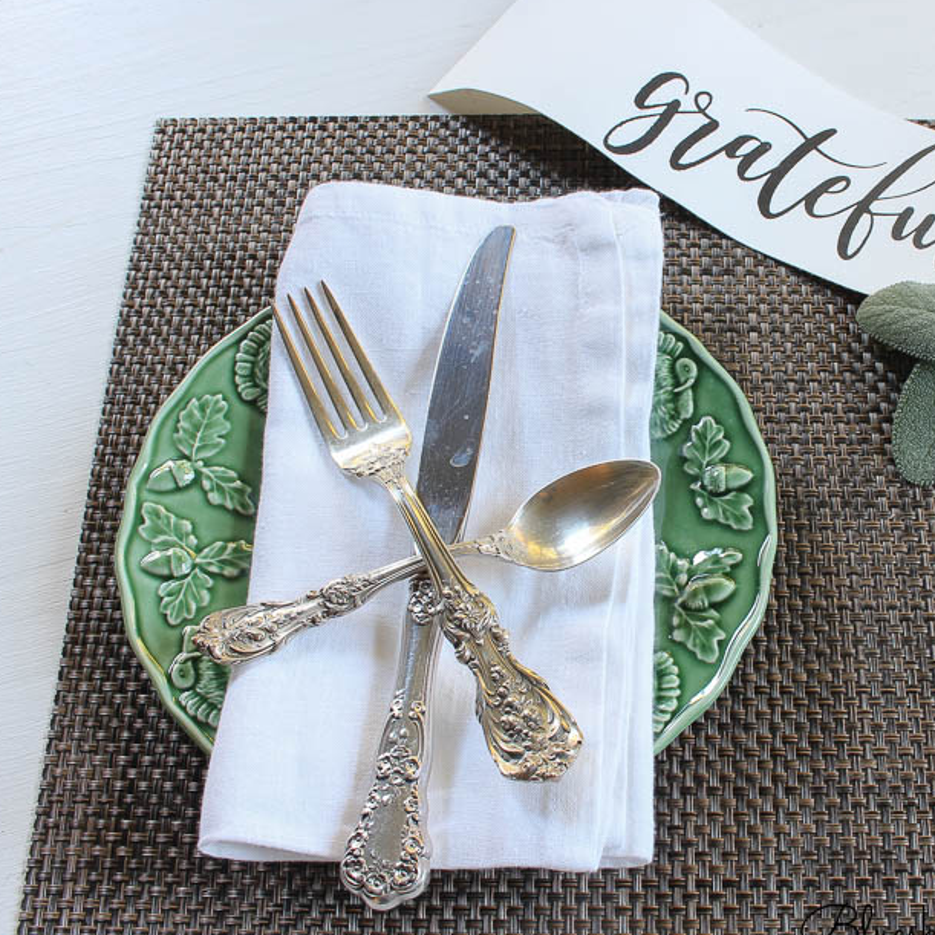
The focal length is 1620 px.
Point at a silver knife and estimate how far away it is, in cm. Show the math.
Pixel: (447, 502)
Edge pixels: (378, 906), (493, 231)
Apparent size = √((493 - 378)² + (906 - 231)²) = 685 px
True size ≈ 22.0 cm
Distance = focal length · true size / apparent size = 1620 · 22.0 / 685 = 52.0 cm
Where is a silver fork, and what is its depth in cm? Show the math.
Pixel: (453, 597)
Edge pixels: (325, 289), (508, 776)
Apparent size = √((508 - 325)² + (776 - 289)²) = 520 px
True size ≈ 15.9 cm
Distance = focal length · true size / apparent size = 1620 · 15.9 / 520 = 49.5 cm
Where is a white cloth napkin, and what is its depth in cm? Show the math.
Pixel: (360, 528)
Edge pixels: (433, 863), (507, 207)
Apparent size = √((507 - 433)² + (863 - 207)²) = 660 px
True size ≈ 21.3 cm
Distance = focal length · true size / apparent size = 1620 · 21.3 / 660 = 52.3 cm
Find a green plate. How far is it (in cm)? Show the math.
Pixel: (225, 479)
Edge pixels: (124, 525), (772, 525)
Apparent size = 772 - 124 = 648 px
True size ≈ 21.6 cm
Distance = focal length · true size / apparent size = 1620 · 21.6 / 648 = 54.0 cm
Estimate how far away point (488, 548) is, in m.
0.510
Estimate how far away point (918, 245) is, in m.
0.623
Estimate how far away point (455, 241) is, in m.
0.574
